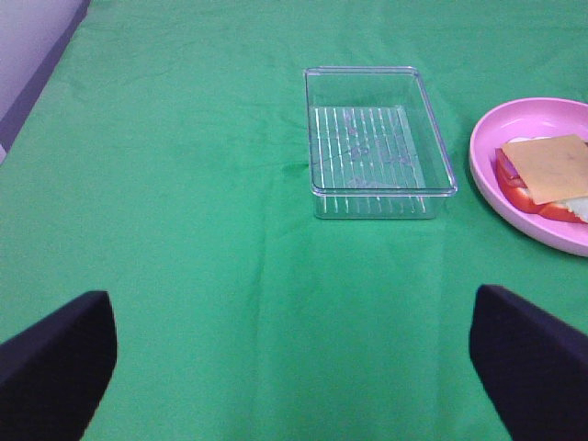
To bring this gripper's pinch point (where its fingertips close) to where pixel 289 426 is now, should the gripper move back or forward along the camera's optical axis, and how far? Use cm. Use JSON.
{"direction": "forward", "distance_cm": 20.6}

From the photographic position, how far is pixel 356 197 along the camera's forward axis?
0.41 meters

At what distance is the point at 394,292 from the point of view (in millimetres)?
397

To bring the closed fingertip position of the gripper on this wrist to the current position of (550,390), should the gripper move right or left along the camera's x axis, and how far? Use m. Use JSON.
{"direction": "right", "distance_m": 0.051}

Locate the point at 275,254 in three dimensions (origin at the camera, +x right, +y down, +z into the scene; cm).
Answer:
(-1.6, 5.0, 41.9)

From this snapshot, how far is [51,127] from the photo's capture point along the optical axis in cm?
51.8

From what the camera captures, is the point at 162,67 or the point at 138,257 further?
the point at 162,67

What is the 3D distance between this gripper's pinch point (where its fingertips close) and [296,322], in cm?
26.5

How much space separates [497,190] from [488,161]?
0.04 meters

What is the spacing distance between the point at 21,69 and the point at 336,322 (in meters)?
0.51

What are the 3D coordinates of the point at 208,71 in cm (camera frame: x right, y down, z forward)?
(-11.0, -16.9, 59.5)

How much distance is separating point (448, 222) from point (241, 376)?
244 mm

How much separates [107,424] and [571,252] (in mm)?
409

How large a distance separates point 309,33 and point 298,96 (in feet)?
0.48

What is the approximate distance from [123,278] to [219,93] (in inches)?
10.58

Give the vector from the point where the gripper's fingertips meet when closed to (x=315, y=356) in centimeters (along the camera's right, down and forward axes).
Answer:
(1.8, 9.2, 23.8)

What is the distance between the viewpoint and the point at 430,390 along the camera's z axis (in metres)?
0.35

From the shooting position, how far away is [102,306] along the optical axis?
11.3 cm

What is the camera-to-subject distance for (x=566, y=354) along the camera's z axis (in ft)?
0.28

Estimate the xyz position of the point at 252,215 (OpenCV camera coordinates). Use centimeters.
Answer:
(-4.0, 1.5, 44.7)

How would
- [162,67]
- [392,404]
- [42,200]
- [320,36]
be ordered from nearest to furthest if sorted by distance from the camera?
[392,404], [42,200], [162,67], [320,36]

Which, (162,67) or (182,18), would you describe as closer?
(162,67)

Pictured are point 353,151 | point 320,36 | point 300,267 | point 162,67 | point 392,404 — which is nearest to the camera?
point 392,404

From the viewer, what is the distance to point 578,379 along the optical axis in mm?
81

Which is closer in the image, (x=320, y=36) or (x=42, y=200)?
(x=42, y=200)

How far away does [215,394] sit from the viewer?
340mm

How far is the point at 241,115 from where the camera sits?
54.1 cm
